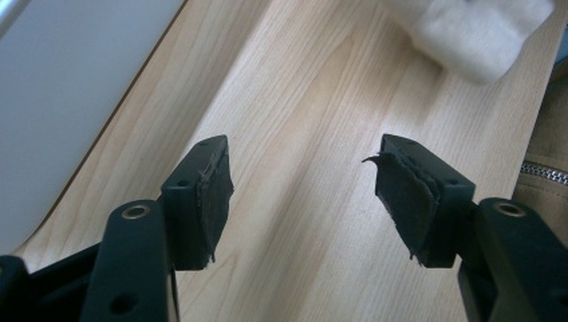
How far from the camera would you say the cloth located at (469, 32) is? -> approx. 12.8cm
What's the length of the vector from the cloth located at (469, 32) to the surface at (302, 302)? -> approx. 14.9cm
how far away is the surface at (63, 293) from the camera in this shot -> approx. 6.4cm
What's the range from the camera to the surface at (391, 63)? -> approx. 17.5cm
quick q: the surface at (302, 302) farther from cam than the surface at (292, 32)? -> no
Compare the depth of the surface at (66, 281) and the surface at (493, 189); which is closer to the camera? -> the surface at (66, 281)
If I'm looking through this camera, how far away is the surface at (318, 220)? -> approx. 15.5cm
